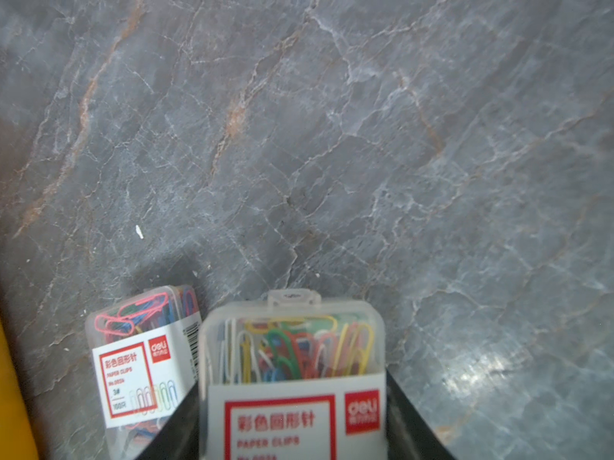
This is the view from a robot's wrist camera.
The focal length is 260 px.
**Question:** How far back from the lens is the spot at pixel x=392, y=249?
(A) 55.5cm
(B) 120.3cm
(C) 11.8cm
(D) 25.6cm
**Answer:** C

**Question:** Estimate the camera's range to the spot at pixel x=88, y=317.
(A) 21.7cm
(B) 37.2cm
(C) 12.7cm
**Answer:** C

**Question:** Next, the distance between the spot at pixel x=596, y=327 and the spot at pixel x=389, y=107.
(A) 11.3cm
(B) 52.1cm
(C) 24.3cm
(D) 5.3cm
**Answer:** A

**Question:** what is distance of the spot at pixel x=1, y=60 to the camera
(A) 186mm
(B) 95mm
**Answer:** A

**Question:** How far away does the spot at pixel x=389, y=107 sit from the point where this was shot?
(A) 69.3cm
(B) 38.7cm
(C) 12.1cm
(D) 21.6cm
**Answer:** C

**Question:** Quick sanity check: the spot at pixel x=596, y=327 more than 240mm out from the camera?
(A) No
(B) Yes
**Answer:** A

